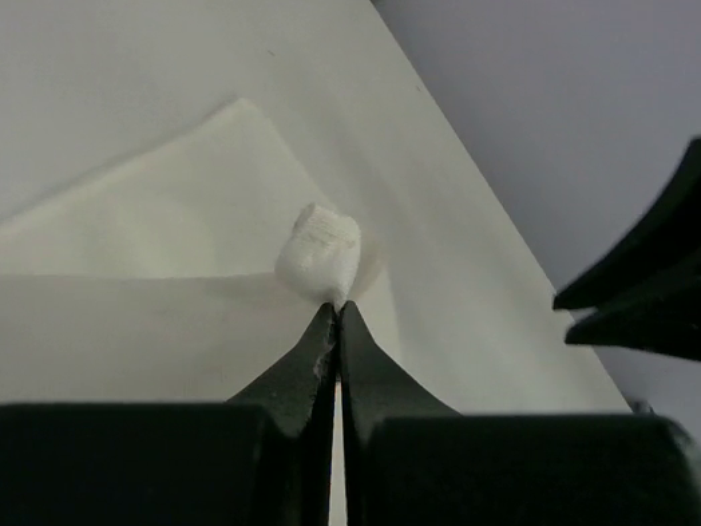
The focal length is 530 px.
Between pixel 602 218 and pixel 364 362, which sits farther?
pixel 602 218

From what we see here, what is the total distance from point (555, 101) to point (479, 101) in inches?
3.97

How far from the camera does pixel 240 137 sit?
38.0 centimetres

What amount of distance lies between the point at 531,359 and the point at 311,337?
1.649ft

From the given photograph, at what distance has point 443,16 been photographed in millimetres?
713

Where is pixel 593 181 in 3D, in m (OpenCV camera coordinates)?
(0.326, -0.110, 0.705)

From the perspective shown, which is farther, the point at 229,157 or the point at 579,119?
the point at 579,119

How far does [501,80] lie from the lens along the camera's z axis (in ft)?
2.329

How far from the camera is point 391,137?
0.560 meters

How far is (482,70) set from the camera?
28.20 inches

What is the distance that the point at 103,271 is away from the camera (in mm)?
262

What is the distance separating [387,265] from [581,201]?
1.329 feet

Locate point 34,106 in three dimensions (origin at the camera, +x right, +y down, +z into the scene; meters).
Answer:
(-0.169, -0.084, 0.272)

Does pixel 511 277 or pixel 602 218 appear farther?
pixel 602 218

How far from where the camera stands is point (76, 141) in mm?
281

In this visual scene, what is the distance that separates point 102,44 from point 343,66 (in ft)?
0.927

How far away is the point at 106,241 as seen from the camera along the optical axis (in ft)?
0.884

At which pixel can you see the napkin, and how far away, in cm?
[158, 213], 30.0 cm
